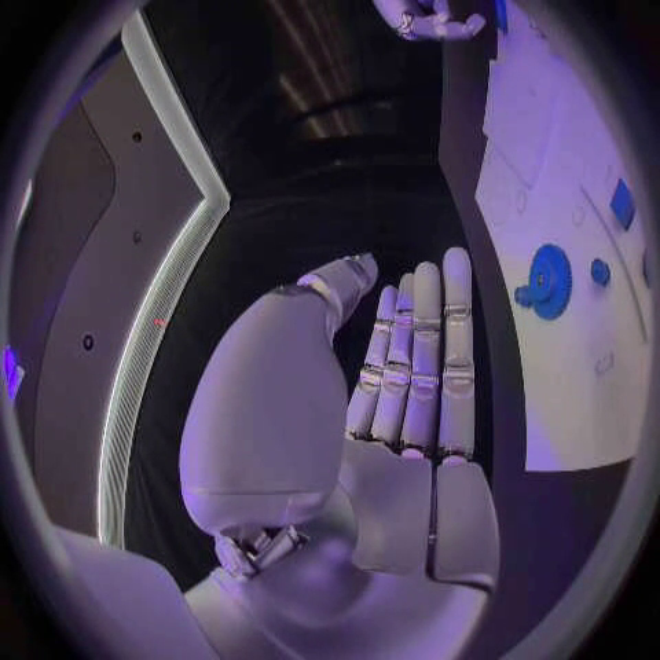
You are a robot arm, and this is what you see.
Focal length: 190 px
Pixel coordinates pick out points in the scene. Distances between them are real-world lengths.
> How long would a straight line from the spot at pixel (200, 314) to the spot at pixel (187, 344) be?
Roughly 0.154 m.
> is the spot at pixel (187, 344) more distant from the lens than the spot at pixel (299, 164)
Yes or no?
No.
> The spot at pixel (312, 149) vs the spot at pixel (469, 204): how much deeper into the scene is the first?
Roughly 0.709 m.
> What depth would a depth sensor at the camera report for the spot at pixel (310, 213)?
Roughly 0.930 m.
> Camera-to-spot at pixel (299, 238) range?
Roughly 0.873 m.
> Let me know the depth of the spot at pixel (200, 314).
Roughly 0.902 m.
